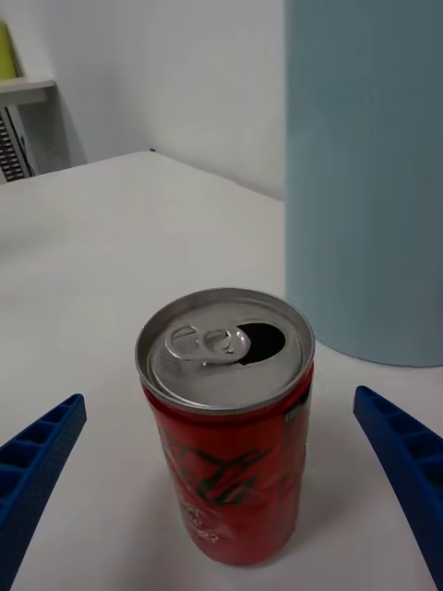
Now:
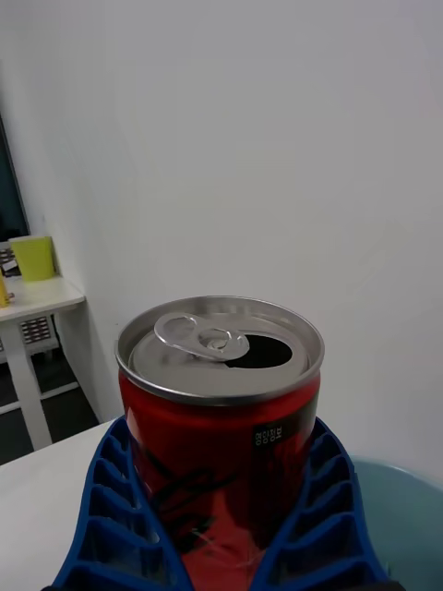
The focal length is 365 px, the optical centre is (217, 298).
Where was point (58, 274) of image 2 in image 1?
[21, 76]
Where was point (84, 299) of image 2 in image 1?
[53, 84]
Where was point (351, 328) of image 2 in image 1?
out of view
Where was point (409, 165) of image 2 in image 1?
out of view
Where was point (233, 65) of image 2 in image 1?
out of view
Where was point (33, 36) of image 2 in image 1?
out of view
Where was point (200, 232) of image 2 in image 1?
out of view
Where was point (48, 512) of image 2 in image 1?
[32, 210]
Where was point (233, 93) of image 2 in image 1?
out of view
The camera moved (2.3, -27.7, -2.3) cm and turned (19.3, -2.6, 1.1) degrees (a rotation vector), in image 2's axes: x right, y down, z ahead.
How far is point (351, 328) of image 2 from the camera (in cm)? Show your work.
Match in image 1: out of view, so can't triangulate
Depth by eye ≈ 31.0 cm
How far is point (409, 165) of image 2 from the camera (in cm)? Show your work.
Match in image 1: out of view, so can't triangulate
Depth by eye ≈ 23.3 cm
